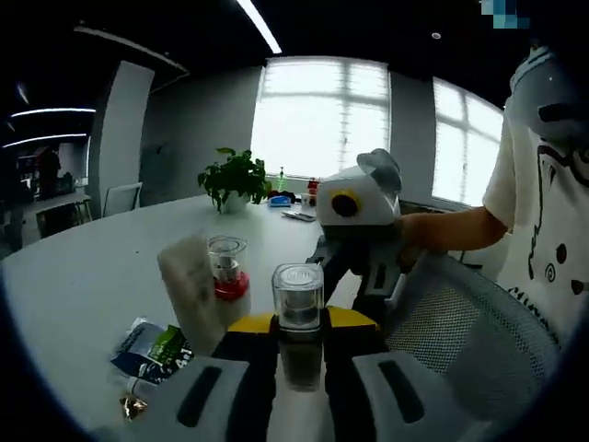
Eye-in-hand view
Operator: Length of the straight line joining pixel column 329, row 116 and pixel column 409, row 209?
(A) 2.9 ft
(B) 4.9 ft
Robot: (B) 4.9 ft
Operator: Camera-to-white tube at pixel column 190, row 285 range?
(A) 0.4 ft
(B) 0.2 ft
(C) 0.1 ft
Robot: (A) 0.4 ft
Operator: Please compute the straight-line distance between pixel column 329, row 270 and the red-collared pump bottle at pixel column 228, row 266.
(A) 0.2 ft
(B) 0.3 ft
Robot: (B) 0.3 ft
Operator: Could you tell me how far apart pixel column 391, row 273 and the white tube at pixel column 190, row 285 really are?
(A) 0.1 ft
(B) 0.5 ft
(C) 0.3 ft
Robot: (B) 0.5 ft
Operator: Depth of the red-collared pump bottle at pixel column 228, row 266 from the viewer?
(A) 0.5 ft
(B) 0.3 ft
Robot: (A) 0.5 ft
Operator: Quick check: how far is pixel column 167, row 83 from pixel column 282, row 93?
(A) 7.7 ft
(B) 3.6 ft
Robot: (A) 7.7 ft
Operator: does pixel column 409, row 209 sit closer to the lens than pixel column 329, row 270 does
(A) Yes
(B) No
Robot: (B) No
